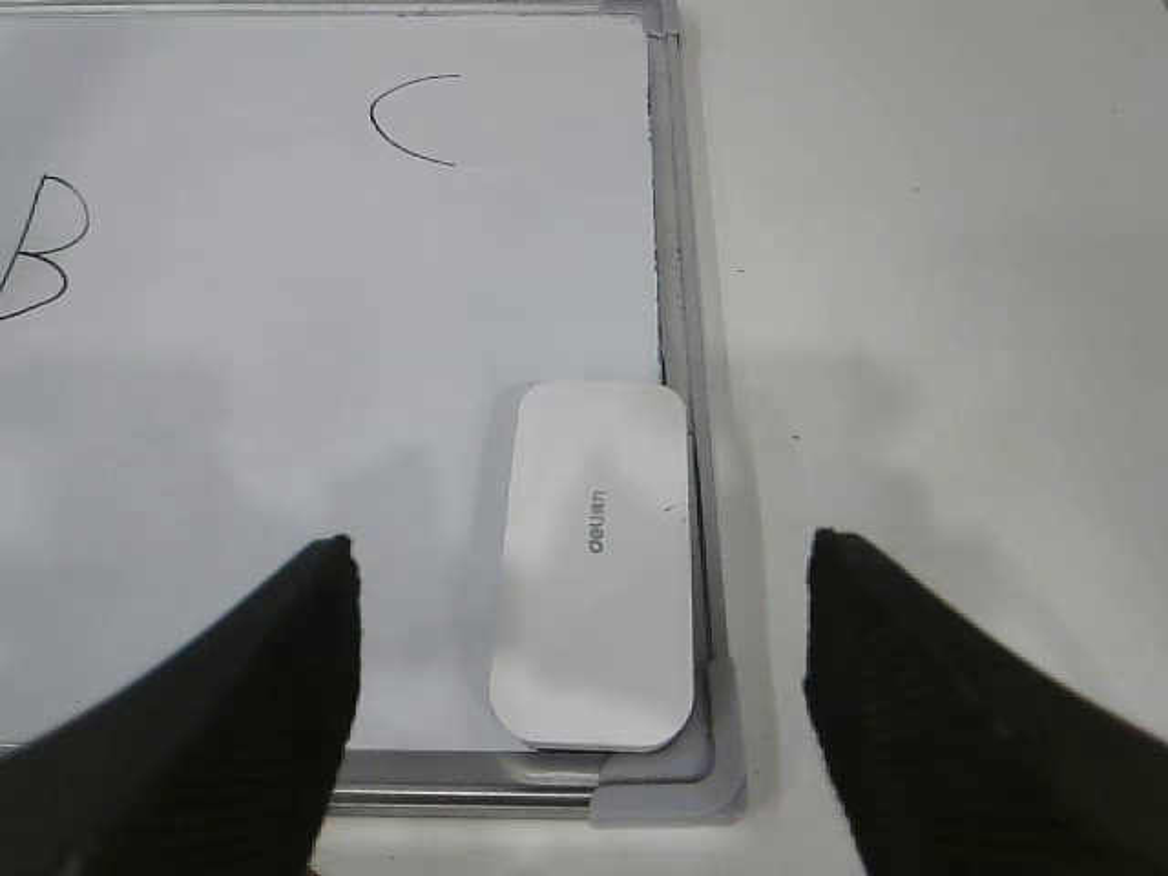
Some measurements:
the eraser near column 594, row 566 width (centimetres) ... 6
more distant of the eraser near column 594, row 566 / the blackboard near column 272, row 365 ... blackboard
